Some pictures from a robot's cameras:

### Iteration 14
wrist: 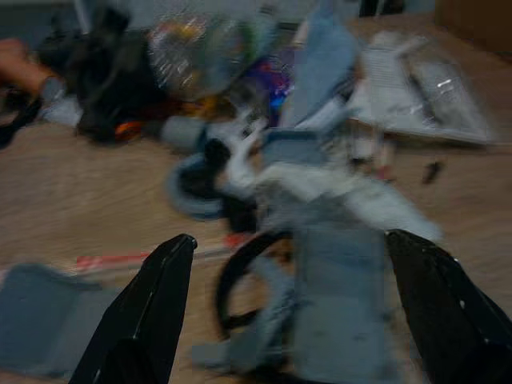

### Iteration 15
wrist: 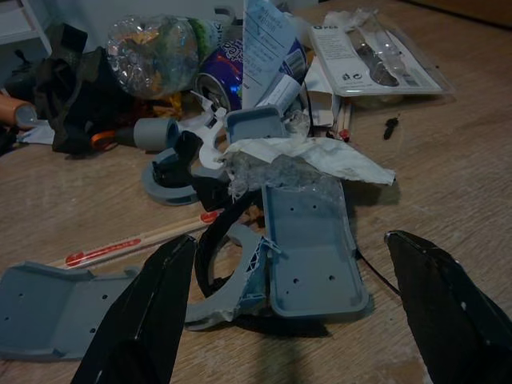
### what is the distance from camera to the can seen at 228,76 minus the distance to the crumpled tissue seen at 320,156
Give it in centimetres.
The can seen at 228,76 sits 7.6 cm further back.

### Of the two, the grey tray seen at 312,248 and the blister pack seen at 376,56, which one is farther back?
The blister pack is the farther one.

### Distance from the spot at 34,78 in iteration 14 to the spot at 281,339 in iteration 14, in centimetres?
About 37.0 cm, straight-line.

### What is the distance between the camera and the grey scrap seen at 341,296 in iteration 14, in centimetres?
The depth is 18.1 cm.

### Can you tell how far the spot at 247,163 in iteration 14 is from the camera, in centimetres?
27.5 cm or so.

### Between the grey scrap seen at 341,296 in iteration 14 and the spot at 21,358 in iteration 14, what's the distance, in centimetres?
16.3 cm

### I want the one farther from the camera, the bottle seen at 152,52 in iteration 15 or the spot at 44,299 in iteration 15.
The bottle seen at 152,52 in iteration 15 is the more distant one.

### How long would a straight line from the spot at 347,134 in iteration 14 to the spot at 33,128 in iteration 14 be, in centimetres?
Approximately 30.5 cm.

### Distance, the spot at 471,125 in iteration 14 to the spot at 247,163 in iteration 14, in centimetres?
Looks like 21.0 cm.

